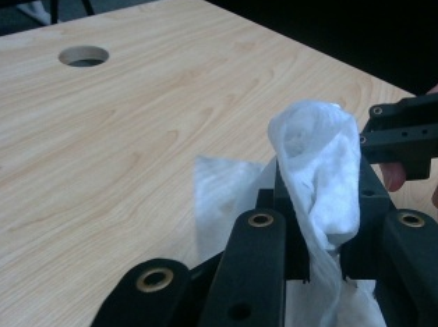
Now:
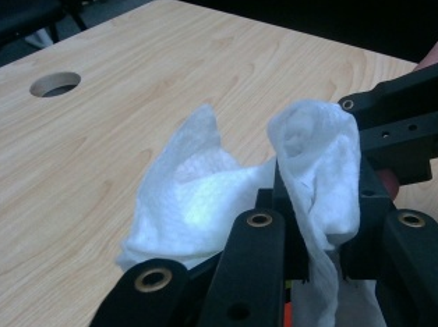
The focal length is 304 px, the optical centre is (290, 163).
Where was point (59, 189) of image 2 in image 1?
[89, 153]
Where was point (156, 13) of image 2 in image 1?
[182, 7]
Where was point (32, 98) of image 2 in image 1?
[61, 65]
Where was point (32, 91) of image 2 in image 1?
[60, 58]
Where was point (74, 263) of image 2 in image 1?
[105, 221]
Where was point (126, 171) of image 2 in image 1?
[154, 147]
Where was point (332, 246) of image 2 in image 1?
moved
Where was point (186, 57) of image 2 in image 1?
[210, 53]
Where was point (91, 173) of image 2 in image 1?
[120, 143]
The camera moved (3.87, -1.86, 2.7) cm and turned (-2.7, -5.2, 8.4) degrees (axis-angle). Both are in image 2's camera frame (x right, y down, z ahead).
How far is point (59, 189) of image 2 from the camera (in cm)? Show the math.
Same point in image 1: (89, 153)
Lens distortion: small
Without the rotation = (89, 153) rotated by (2.7, 5.2, -8.4) degrees = (126, 166)
Parallax in x = 126 - 59 = 67 px
Pixels from centre = 126 - 290 = -164 px
Depth = (focal length * move right - pixels from centre * move ahead) / parallax = (304 * 3.87 - (-164) * 2.7) / 67 = (1176.48 - (-442.8)) / 67 = 1619.28 / 67 = 24.2 cm
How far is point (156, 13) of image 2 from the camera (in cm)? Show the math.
Same point in image 1: (182, 7)
Lens distortion: small
Without the rotation = (182, 7) rotated by (2.7, 5.2, -8.4) degrees = (188, 9)
Parallax in x = 188 - 156 = 32 px
Pixels from centre = 188 - 290 = -102 px
Depth = (focal length * move right - pixels from centre * move ahead) / parallax = (304 * 3.87 - (-102) * 2.7) / 32 = (1176.48 - (-275.4)) / 32 = 1451.88 / 32 = 45.4 cm
